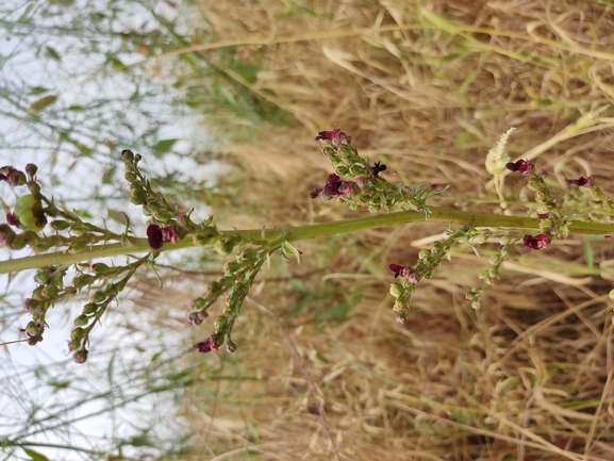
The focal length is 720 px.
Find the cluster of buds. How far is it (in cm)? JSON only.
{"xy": [365, 180], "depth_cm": 19.2}
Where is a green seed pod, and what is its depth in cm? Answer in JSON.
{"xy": [30, 213], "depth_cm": 17.8}
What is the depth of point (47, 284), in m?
0.185
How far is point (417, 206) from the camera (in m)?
0.194
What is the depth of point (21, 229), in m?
0.183
